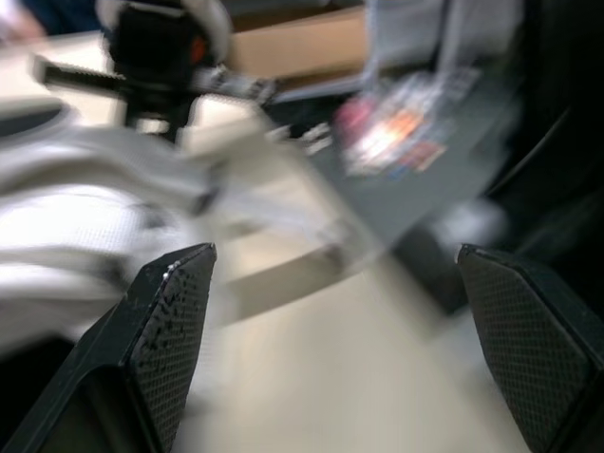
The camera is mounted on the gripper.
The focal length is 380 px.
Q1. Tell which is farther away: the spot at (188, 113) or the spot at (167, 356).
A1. spot at (188, 113)

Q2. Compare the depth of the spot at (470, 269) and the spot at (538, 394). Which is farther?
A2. spot at (470, 269)

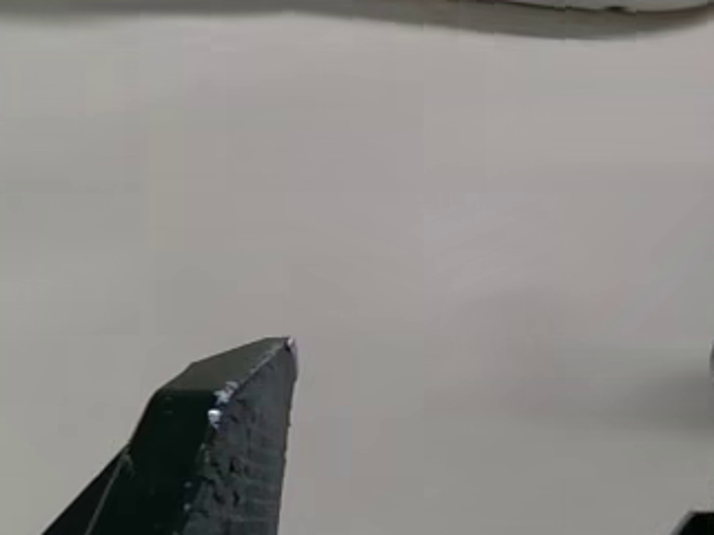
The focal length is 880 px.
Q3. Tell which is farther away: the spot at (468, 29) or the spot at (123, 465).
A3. spot at (468, 29)

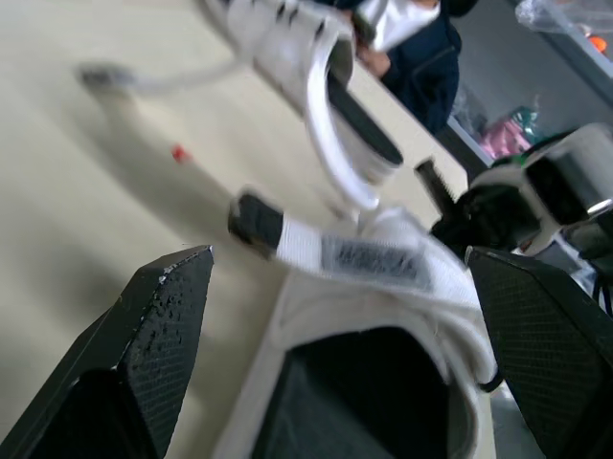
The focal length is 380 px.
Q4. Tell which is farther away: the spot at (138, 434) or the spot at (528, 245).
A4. spot at (528, 245)

